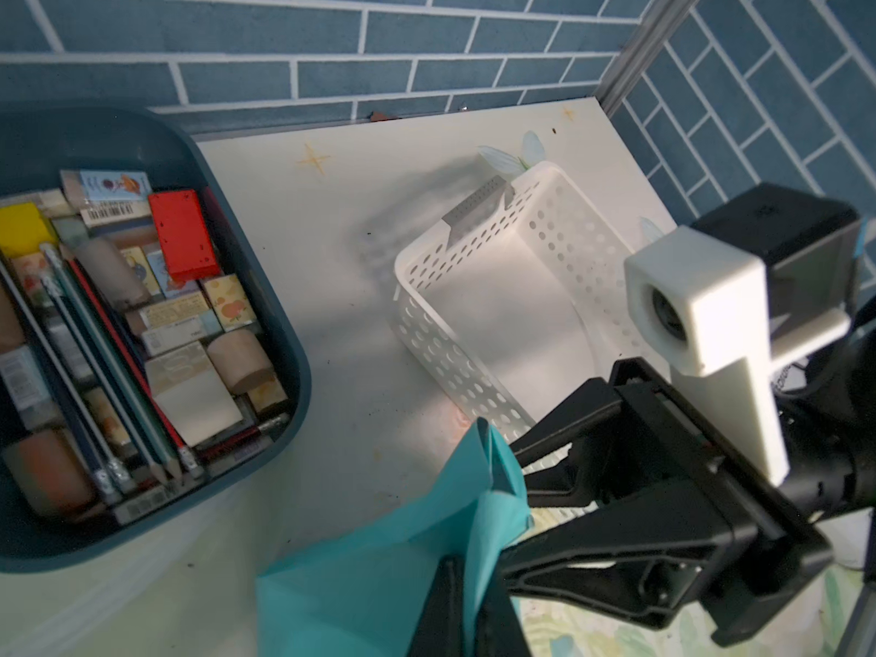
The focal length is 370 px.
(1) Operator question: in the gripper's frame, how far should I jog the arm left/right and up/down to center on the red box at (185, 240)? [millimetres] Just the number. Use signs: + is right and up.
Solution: (-195, 38)
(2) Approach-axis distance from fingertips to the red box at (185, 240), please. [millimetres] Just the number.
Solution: 198
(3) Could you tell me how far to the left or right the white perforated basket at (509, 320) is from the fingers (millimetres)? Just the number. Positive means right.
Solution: 44
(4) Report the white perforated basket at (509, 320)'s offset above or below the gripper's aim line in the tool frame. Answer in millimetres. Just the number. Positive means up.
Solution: -55
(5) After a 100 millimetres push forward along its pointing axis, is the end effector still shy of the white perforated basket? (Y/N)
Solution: Y.
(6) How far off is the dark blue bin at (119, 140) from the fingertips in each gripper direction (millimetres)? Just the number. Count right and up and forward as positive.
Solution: (-234, 96, 220)
